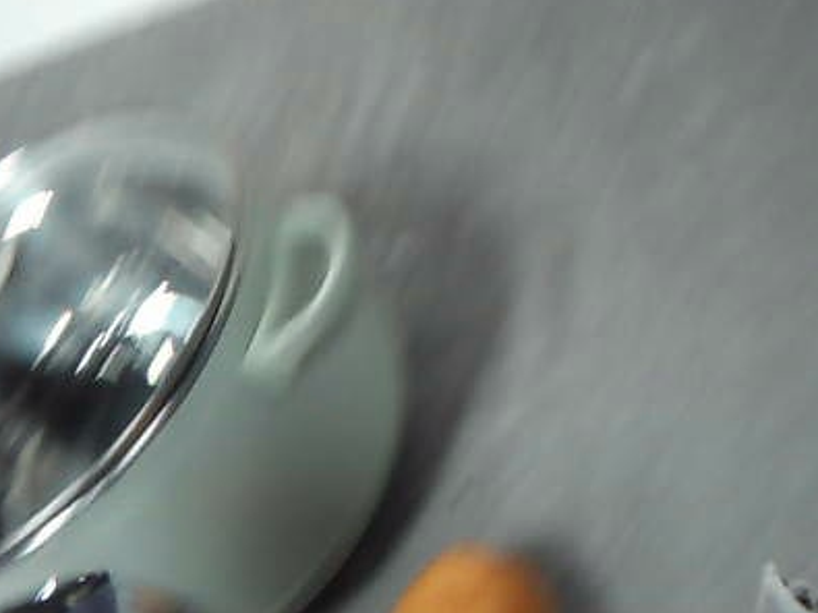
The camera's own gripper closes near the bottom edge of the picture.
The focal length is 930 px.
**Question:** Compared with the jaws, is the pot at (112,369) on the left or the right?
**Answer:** left

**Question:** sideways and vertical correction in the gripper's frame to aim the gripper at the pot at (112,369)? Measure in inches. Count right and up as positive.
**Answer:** [-6.5, -2.7]

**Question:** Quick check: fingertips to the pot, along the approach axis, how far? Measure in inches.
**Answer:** 12.3

